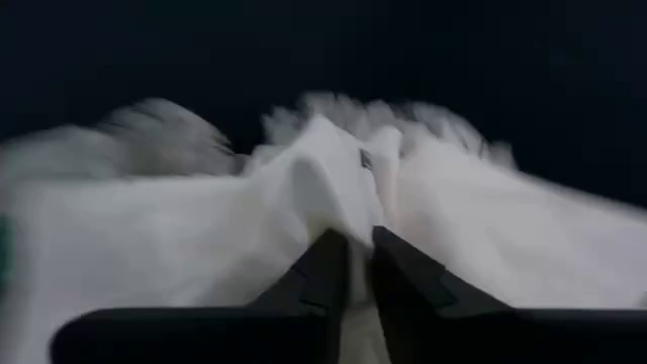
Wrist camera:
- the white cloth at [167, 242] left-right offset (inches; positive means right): -2.6
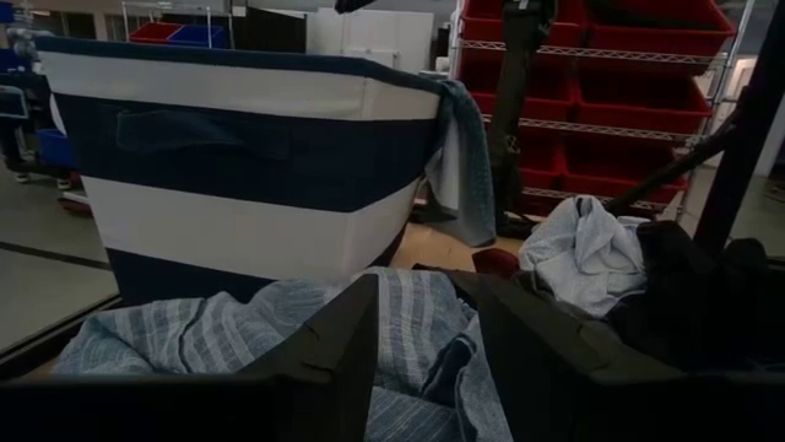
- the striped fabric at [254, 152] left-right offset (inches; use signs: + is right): -4.2
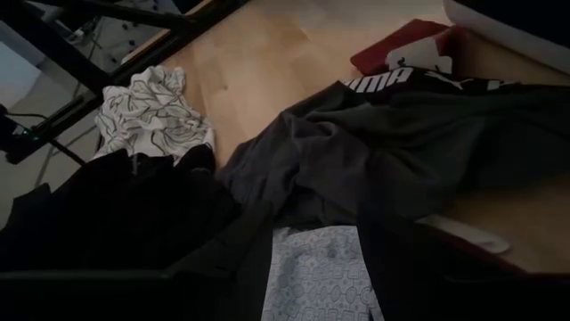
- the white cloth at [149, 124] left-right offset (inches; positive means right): -7.0
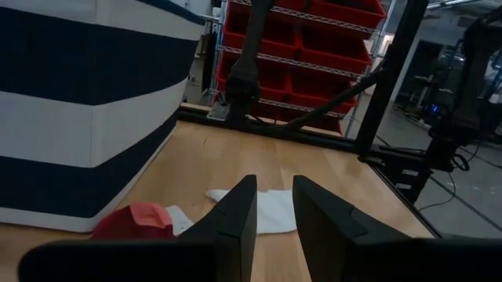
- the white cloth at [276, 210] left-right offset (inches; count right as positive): 1.0
